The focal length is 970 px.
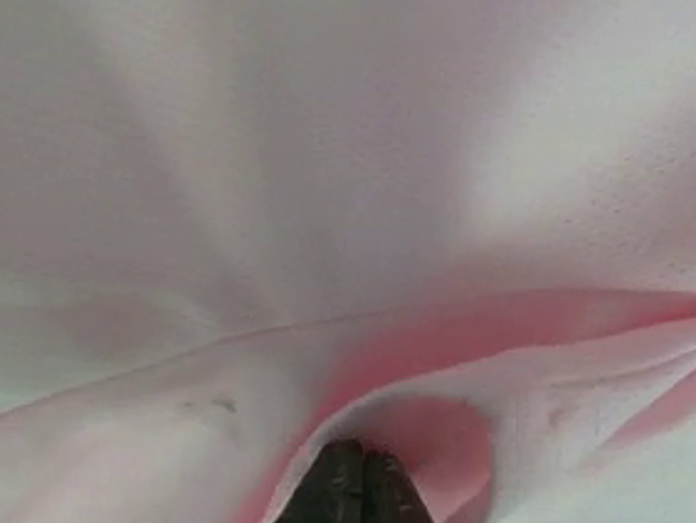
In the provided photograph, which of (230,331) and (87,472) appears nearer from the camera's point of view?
(230,331)

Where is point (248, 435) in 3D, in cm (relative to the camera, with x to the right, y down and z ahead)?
(-1.6, 2.9, 15.7)

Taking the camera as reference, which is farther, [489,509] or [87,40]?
[489,509]

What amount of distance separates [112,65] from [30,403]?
2.57 inches

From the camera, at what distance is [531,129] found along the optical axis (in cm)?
11.8

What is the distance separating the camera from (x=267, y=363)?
14.7 cm

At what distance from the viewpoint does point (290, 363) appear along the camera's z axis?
147 millimetres

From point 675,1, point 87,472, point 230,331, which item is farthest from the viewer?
point 87,472

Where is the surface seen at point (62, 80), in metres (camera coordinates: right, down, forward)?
(-0.033, -0.021, 0.116)

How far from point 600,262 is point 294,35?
0.052m

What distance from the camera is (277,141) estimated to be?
120 millimetres

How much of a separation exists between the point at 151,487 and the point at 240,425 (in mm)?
25

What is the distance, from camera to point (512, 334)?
0.139m

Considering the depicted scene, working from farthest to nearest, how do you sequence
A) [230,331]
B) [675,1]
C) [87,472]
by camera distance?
[87,472]
[230,331]
[675,1]

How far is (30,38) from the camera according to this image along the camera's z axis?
113 mm

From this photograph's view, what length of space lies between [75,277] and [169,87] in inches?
1.40

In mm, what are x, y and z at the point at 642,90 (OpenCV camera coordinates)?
(35, -20, 113)

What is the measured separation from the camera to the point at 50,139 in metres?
0.121

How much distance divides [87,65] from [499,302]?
6.4 cm

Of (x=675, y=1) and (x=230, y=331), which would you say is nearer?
(x=675, y=1)

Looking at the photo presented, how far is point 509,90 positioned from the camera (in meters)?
0.114

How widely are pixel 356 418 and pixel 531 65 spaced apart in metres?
0.065

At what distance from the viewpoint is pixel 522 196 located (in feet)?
0.408
